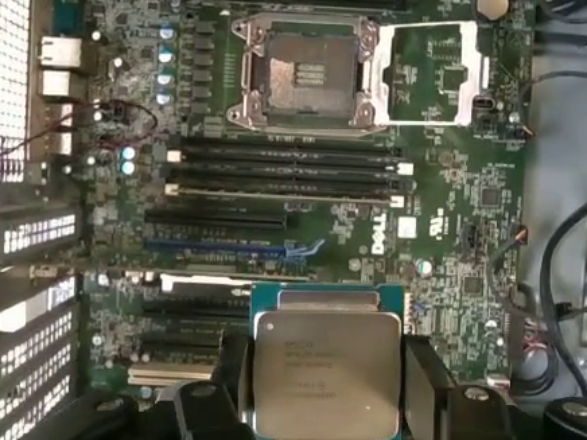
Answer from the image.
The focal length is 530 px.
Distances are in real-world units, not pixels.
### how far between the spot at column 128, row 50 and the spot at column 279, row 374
25 cm

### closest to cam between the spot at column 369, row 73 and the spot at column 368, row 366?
the spot at column 368, row 366

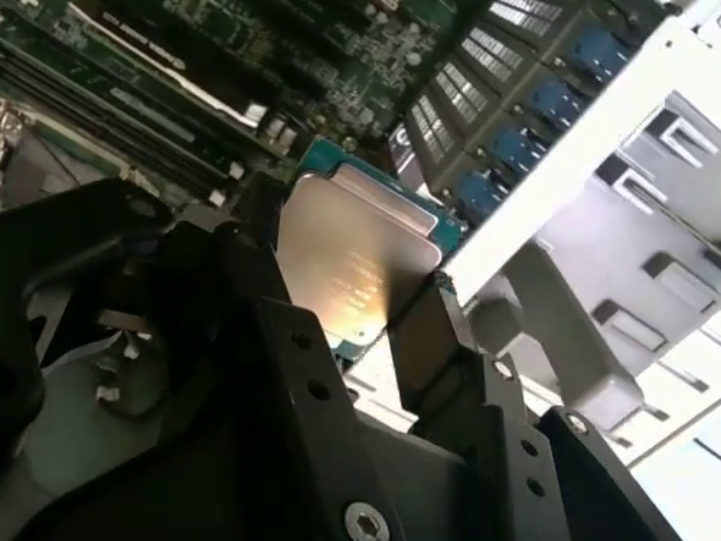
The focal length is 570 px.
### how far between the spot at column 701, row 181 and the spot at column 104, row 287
39 cm

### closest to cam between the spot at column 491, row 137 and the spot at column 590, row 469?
the spot at column 590, row 469

